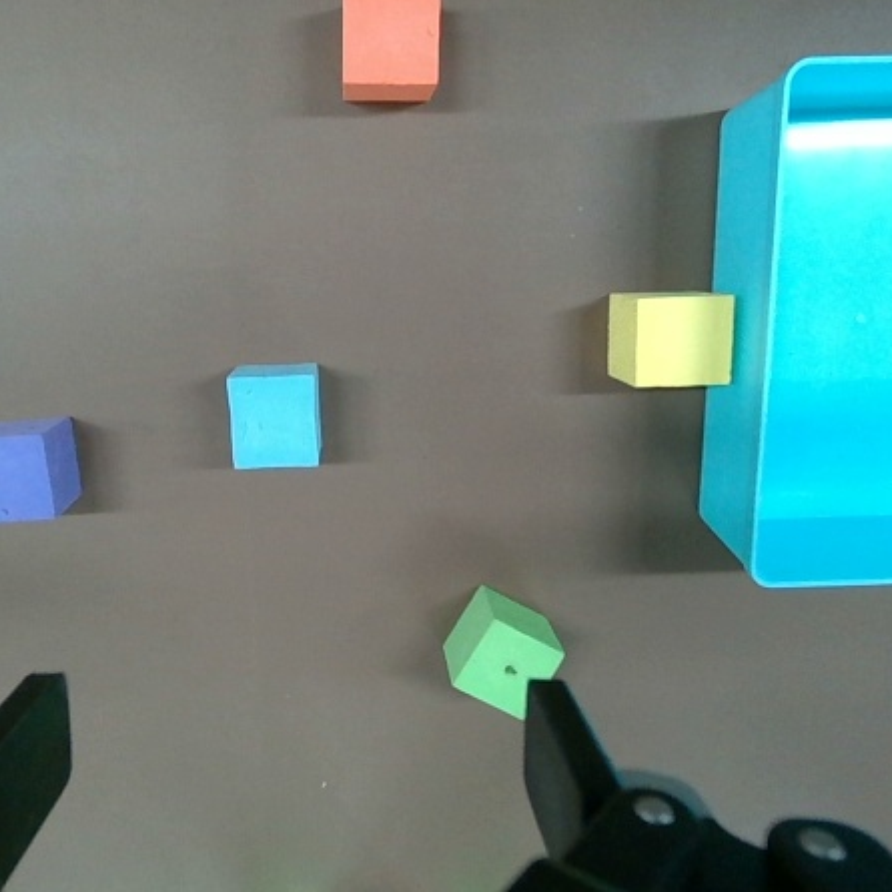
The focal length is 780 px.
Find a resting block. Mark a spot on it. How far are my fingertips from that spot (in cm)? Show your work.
Where the fingertips would meet: pixel (304, 696), depth ≈ 16.4 cm
Resting block: pixel (500, 646), depth ≈ 55.3 cm
Forward = object depth - fingertip depth = 55.3 - 16.4 = 38.9 cm
Right of the fingertips ≈ 11.4 cm
Down from the fingertips ≈ 10.6 cm
Straight-line distance = √(forward² + right² + down²) = √(38.9² + 11.4² + 10.6²) = 41.9 cm
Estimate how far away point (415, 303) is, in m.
0.563
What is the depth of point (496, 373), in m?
0.573
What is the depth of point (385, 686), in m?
0.623
